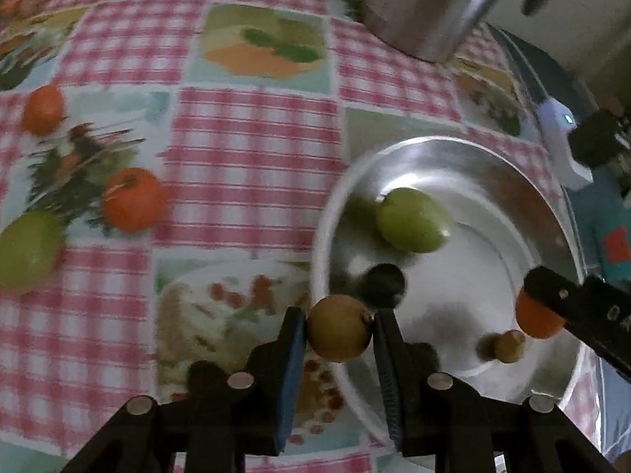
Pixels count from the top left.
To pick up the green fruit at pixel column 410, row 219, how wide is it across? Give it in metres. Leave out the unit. 0.047
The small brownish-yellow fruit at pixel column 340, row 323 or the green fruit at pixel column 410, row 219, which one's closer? small brownish-yellow fruit
